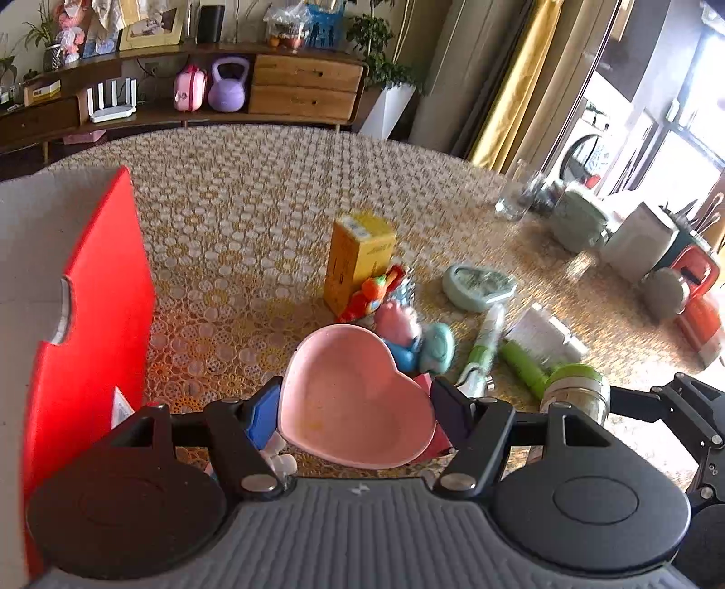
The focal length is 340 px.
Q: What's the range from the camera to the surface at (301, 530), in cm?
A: Around 4.8 cm
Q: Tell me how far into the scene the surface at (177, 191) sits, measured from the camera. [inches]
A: Around 12.3 in
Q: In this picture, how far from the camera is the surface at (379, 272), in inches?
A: Around 9.0 in
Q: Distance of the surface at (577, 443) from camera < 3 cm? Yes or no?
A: No
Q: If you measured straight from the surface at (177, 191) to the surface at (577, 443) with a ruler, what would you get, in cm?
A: Around 38.2 cm
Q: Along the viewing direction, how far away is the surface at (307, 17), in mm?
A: Around 1184 mm
